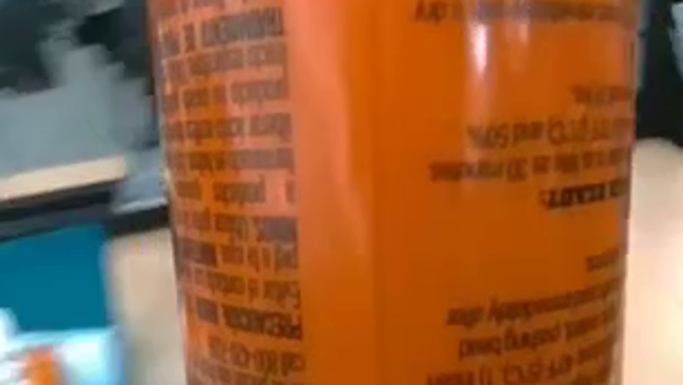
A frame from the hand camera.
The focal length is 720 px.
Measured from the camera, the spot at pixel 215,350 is 0.068 metres away.
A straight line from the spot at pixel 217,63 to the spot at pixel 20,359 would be 0.297 metres long.
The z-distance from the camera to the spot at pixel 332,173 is 0.060 metres.
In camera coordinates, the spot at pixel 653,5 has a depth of 0.572 metres.
